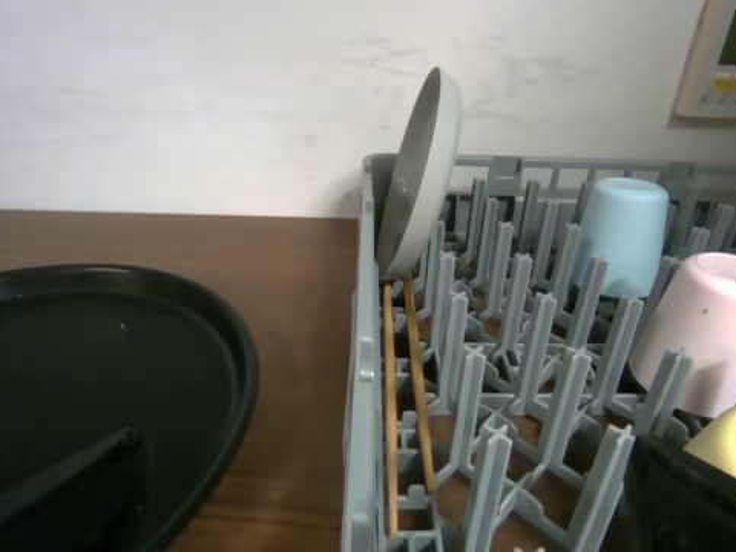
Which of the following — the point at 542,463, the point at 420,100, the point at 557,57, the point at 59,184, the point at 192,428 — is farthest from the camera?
the point at 59,184

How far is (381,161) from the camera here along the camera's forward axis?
0.507m

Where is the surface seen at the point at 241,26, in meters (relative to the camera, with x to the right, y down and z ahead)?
(-0.133, -0.264, 0.529)

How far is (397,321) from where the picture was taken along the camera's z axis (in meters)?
0.400

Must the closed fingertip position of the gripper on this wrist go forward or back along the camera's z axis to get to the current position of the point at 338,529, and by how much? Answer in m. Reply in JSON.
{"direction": "forward", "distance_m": 0.168}

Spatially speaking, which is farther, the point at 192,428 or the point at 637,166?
the point at 637,166

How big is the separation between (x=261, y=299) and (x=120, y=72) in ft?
1.044

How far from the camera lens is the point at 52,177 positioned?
2.034 feet

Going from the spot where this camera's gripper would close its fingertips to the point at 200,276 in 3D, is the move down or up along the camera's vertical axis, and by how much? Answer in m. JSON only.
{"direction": "up", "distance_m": 0.034}

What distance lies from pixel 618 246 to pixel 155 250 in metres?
0.457

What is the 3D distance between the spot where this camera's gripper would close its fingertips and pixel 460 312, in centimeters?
20.5

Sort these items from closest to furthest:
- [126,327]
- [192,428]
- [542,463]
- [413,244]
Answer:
[542,463], [192,428], [413,244], [126,327]

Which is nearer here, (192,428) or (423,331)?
(192,428)

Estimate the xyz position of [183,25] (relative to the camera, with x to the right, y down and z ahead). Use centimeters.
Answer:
(-19.5, -26.6, 53.1)

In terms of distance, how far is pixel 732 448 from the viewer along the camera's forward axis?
0.188 metres

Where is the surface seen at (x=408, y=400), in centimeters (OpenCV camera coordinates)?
(2.7, 8.1, 32.2)

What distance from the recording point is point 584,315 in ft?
1.156

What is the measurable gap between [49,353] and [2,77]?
1.221ft

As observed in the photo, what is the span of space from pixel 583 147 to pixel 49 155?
0.637 m

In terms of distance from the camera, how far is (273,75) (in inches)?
21.75

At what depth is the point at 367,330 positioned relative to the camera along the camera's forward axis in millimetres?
240

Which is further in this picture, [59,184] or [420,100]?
[59,184]

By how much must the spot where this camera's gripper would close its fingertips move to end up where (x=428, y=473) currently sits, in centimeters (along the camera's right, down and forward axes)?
(2.9, 7.1, 17.1)

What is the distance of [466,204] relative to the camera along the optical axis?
55.9 cm

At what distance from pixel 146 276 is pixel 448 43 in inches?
15.20

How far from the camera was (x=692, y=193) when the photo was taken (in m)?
0.495

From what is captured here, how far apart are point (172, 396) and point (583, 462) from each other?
0.877 ft
